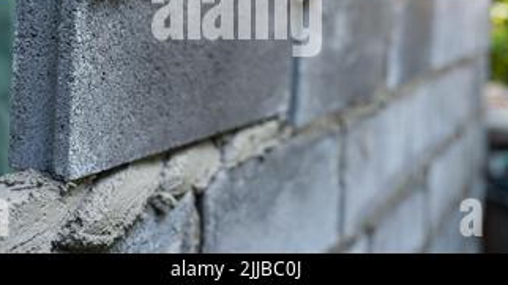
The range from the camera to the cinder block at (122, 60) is 4 feet.
